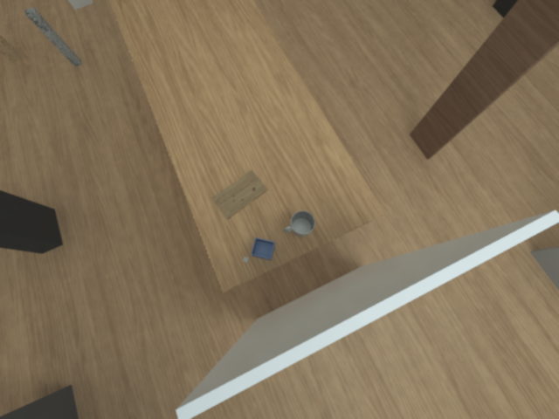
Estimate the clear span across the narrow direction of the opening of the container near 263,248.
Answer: 0.059 m
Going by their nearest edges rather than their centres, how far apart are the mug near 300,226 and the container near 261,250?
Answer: 0.050 m
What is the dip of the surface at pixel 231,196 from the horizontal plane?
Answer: 1 deg
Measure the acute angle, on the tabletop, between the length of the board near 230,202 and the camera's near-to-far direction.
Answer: 55 deg
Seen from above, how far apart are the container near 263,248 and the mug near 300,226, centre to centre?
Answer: 0.175 m
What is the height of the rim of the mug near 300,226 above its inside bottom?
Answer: 0.084 m
